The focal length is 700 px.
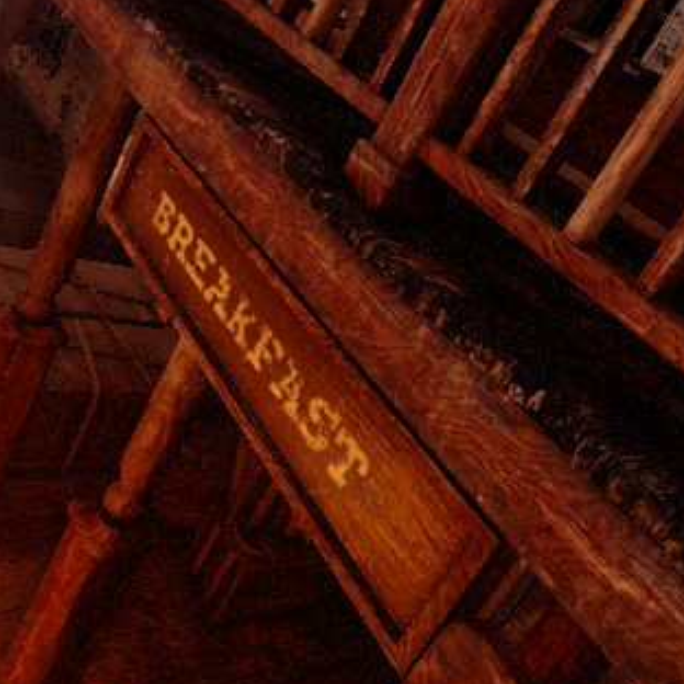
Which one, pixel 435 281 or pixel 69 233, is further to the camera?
pixel 69 233

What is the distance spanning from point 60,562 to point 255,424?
2319 mm

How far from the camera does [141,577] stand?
220 inches

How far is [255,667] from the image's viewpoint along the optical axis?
5.32 metres

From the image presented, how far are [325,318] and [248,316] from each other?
0.40m

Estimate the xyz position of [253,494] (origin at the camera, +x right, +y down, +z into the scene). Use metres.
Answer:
(-0.60, 1.11, 5.40)

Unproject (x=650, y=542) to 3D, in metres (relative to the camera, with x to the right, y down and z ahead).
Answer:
(0.49, 0.32, 1.05)

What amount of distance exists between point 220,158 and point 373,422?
938 mm

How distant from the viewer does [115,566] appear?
3.67 metres

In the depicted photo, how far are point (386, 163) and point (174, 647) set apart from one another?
4.49 meters

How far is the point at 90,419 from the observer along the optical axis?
19.6ft

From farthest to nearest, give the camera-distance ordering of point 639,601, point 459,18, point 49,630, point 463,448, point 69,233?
point 69,233, point 49,630, point 459,18, point 463,448, point 639,601

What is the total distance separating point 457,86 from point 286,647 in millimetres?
4952

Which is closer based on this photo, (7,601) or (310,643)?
(7,601)

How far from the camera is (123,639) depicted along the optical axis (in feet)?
16.8

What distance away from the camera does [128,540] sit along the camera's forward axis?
142 inches

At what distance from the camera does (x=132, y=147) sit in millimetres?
2571

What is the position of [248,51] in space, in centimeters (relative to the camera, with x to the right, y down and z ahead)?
(-33, -113, 282)

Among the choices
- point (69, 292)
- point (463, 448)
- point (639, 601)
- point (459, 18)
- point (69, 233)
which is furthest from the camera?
point (69, 292)

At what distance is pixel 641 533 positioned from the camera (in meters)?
1.06

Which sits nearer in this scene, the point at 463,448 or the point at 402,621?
the point at 463,448

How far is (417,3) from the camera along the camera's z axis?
1.78 meters

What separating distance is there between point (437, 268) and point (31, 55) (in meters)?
13.1
